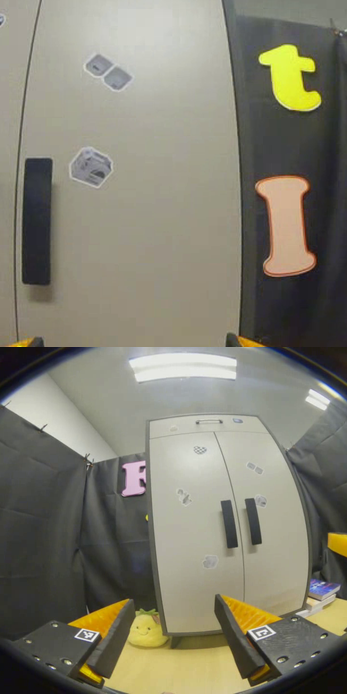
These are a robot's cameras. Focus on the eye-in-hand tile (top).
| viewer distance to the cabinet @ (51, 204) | 40.5 cm |
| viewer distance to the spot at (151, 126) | 43.3 cm |
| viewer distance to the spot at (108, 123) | 43.1 cm |
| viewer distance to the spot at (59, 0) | 47.3 cm |
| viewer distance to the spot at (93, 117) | 43.1 cm |
